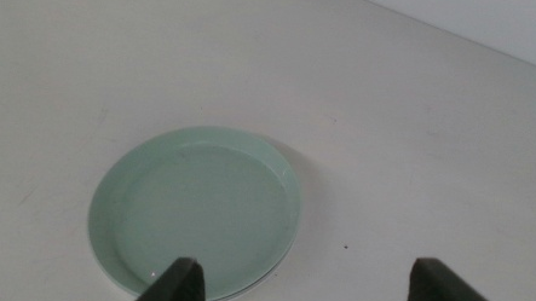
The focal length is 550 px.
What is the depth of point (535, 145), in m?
0.559
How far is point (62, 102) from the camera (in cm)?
60.0
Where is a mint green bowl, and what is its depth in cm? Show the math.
Position in the image: (196, 198)
Edges: (91, 201), (297, 224)
Size in pixels = √((297 - 91)² + (224 - 201)²) = 207 px
True size ≈ 18.6 cm
Depth = focal length × true size / size in pixels = 550 × 18.6 / 207 = 49.4 cm
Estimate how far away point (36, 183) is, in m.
0.534
